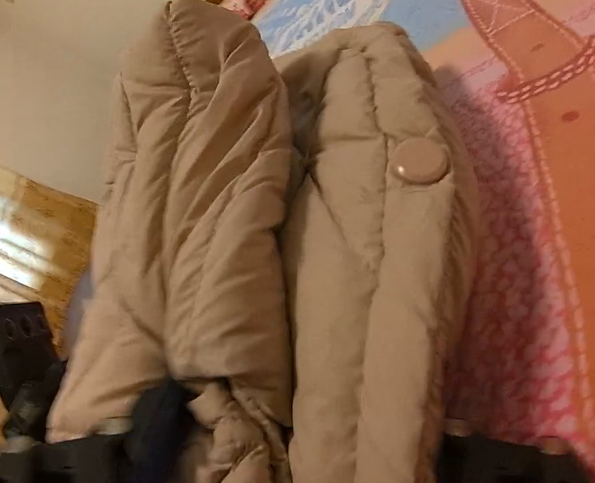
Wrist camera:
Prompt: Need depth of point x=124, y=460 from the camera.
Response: 6.1 cm

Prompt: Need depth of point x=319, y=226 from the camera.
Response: 10.0 cm

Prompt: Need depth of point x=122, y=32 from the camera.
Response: 175.2 cm

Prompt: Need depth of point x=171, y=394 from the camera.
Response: 8.1 cm

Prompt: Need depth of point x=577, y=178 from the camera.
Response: 9.8 cm

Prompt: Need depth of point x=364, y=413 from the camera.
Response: 7.1 cm

